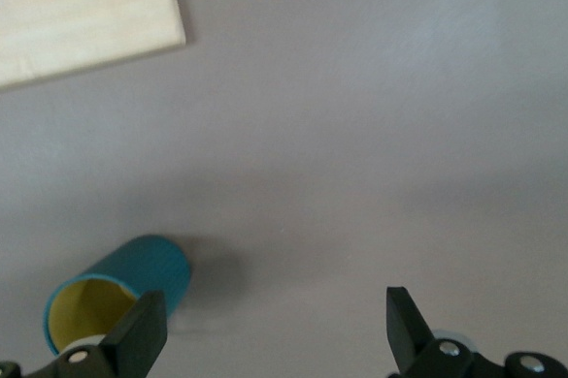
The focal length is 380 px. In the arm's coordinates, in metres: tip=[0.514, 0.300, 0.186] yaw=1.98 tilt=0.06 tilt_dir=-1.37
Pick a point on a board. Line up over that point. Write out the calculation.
Board: pixel (110, 11)
Spot straight below the gripper: (299, 201)
Error right in the image: about -0.157 m
Error up in the image: about 0.170 m
Image right, in the arm's axes = (cos(yaw), sin(yaw)) = (cos(1.98), sin(1.98)) = (-0.398, 0.917)
Image up, in the arm's axes = (-sin(yaw), cos(yaw)) = (-0.917, -0.398)
Move = error right * image right + error up * image up = -0.157 * (-0.398, 0.917) + 0.170 * (-0.917, -0.398) = (-0.093, -0.212) m
Target = tip + move = (0.514, 0.300) + (-0.093, -0.212) = (0.421, 0.088) m
Length of the move = sqrt((-0.093)^2 + (-0.212)^2) = 0.232 m
Lined up before moving (within 0.02 m)? 0.232 >= 0.02, so no
